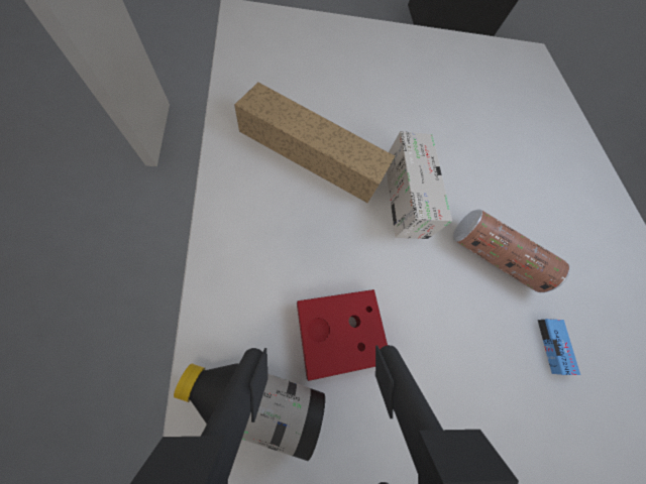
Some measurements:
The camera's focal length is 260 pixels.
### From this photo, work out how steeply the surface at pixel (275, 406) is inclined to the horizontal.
~16°

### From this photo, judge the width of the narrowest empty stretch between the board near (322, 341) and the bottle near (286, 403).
~0.6 centimetres

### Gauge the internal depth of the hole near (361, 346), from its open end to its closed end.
~0.6 centimetres

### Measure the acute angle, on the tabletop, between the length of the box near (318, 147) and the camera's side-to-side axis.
~29°

